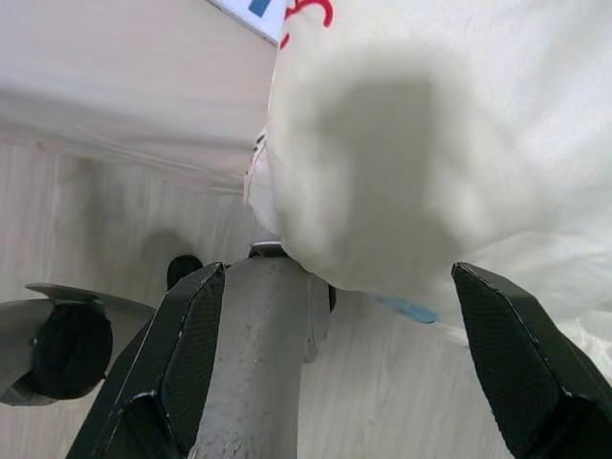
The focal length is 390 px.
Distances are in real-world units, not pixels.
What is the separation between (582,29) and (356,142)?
3.70 inches

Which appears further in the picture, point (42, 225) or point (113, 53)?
point (42, 225)

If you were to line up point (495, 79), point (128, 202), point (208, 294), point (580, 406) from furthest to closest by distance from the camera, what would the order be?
point (128, 202) → point (495, 79) → point (208, 294) → point (580, 406)

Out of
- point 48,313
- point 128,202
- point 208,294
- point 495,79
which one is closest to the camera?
point 208,294

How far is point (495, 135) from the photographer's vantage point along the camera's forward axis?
153 mm

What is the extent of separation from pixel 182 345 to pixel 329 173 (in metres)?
0.12

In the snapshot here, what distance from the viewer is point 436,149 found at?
16.0cm

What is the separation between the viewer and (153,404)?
6.6cm

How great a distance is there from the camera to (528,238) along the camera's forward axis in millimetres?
170

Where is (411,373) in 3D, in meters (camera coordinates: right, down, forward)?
(0.185, 0.261, 0.673)

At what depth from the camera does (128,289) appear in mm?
672

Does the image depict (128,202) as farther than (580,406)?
Yes

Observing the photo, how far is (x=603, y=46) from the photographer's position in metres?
0.15

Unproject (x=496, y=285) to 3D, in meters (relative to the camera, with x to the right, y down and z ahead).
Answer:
(0.046, 0.015, 0.093)

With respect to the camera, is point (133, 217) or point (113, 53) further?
point (133, 217)

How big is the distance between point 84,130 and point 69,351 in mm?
225

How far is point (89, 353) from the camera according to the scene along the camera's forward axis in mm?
375

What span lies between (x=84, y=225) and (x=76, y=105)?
525 millimetres

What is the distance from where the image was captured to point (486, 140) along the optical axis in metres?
0.15

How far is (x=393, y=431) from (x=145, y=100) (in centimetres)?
69.3

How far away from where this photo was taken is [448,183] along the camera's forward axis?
0.16 m

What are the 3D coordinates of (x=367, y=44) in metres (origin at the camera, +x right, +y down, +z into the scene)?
(0.025, -0.073, 0.156)
